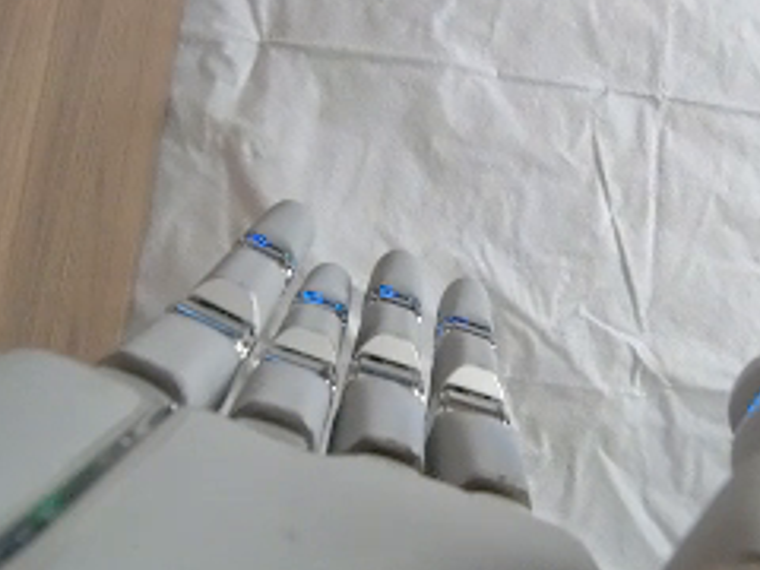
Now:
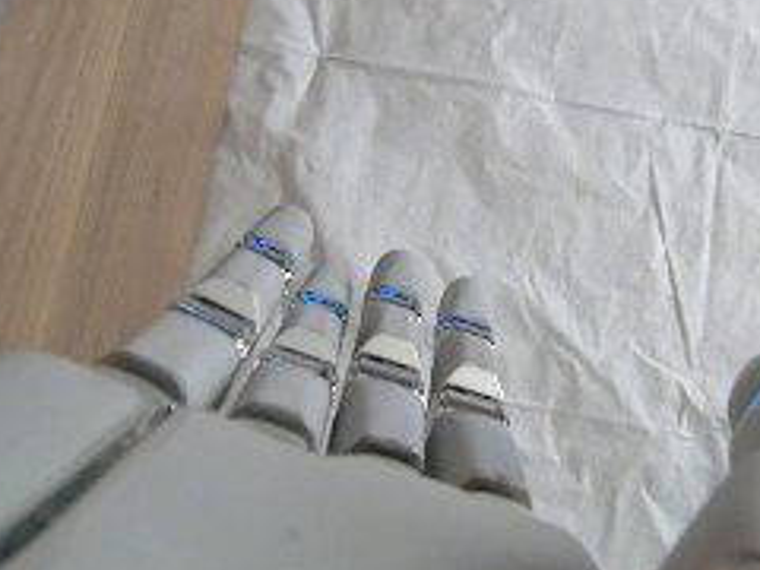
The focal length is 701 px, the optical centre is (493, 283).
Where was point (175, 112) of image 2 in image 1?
[114, 103]
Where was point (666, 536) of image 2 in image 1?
[626, 497]
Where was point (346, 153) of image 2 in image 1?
[292, 137]
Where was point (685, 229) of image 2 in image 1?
[630, 195]
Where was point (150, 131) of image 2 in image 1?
[88, 122]
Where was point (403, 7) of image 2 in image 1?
out of view
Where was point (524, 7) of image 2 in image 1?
out of view
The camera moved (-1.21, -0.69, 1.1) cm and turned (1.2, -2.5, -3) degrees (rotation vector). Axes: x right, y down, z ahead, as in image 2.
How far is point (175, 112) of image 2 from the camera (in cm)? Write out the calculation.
Match in image 1: (114, 103)
Lens distortion: small, but non-square pixels can throw off triangulation
Estimated depth ≈ 39.1 cm
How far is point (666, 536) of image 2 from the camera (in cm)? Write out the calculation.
Match in image 1: (626, 497)
Lens distortion: small, but non-square pixels can throw off triangulation
Estimated depth ≈ 50.3 cm
